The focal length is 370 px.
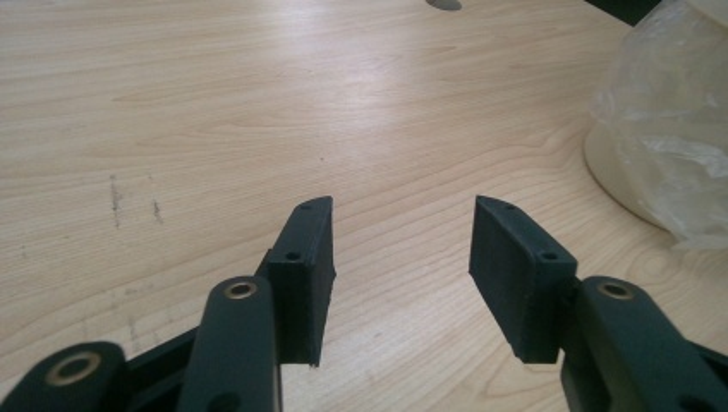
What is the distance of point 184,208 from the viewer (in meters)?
0.221

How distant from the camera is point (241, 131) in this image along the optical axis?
0.269 m

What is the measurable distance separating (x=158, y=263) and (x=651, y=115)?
12.15 inches

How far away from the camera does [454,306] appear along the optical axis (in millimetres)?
204

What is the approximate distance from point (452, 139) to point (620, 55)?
13.1 cm

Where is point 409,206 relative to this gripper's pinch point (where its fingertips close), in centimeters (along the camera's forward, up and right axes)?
(13.4, 0.6, 2.0)

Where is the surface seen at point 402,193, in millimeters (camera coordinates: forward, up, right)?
(254, 8, 27)

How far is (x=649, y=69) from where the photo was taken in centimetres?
23.4

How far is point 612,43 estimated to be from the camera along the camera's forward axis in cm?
46.7

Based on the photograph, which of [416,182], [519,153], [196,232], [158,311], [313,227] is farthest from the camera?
[519,153]

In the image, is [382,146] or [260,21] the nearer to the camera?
[382,146]

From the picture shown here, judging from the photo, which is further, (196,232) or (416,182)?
(416,182)

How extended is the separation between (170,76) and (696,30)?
1.169 feet

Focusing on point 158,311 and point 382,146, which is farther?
point 382,146

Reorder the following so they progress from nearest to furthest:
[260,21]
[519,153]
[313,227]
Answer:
[313,227]
[519,153]
[260,21]

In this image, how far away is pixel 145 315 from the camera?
0.180 metres

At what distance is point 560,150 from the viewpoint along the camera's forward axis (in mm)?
312

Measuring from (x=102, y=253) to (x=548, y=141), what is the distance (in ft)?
1.084

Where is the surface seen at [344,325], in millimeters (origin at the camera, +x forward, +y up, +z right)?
(191, -62, -9)

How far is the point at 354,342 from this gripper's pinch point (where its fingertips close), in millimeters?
97

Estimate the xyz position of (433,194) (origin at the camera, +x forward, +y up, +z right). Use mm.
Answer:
(257, 7, 49)

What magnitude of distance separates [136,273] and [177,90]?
0.530 ft

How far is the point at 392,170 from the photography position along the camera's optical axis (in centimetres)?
26.6

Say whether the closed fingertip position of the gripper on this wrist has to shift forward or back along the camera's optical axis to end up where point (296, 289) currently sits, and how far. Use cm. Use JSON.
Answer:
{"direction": "back", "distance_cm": 3.7}

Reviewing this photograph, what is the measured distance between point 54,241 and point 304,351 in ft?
0.632

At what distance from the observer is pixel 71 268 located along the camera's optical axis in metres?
0.189

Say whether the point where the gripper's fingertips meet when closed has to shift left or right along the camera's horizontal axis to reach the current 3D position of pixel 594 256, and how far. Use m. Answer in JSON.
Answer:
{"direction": "right", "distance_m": 0.142}
